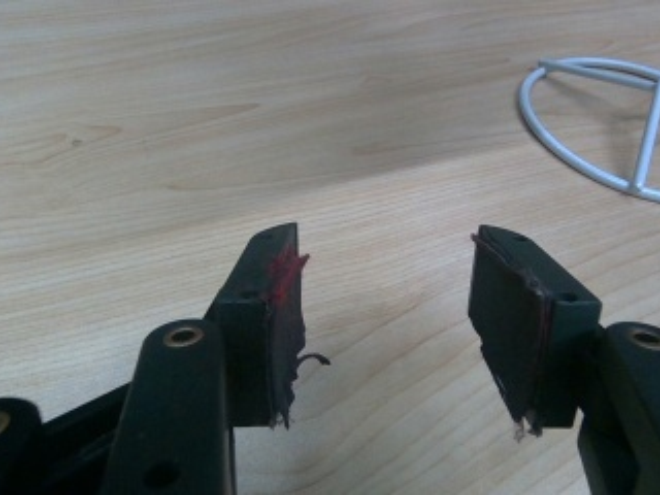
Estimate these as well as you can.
Question: What is the Euclidean distance between the spot at pixel (x=58, y=161) and the spot at pixel (x=217, y=353), in centimetres?
Answer: 19.0 centimetres

Question: What's farther from the viewpoint: the spot at pixel (x=217, y=353) or the spot at pixel (x=71, y=151)?
Answer: the spot at pixel (x=71, y=151)

Question: i need the depth for the spot at pixel (x=120, y=265)
I need it in centimetres.
Answer: 17.8 centimetres

Question: Find which of the spot at pixel (x=124, y=71) and the spot at pixel (x=130, y=184) lies farther from the camera.
Answer: the spot at pixel (x=124, y=71)

Question: Which is the far one, the spot at pixel (x=58, y=161) or the spot at pixel (x=192, y=50)?
Answer: the spot at pixel (x=192, y=50)

Question: How far is the spot at pixel (x=130, y=184) away from the spot at pixel (x=71, y=151), in centimetres?
Answer: 3.9 centimetres

